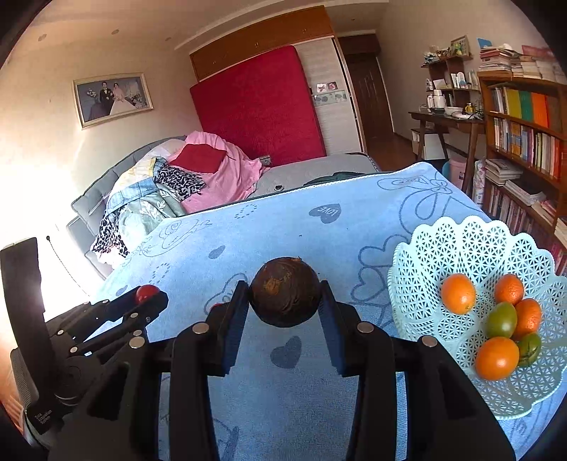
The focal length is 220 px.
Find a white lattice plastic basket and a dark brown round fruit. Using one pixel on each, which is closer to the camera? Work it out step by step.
White lattice plastic basket: pixel (461, 247), depth: about 18.2 cm
Dark brown round fruit: pixel (284, 288), depth: about 10.6 cm
Depths: 10.6 < 18.2
Answer: dark brown round fruit
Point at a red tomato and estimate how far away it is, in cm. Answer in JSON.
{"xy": [144, 292], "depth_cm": 17.5}
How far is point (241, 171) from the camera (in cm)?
192.9
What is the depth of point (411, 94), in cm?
260.5
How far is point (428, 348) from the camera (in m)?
0.058
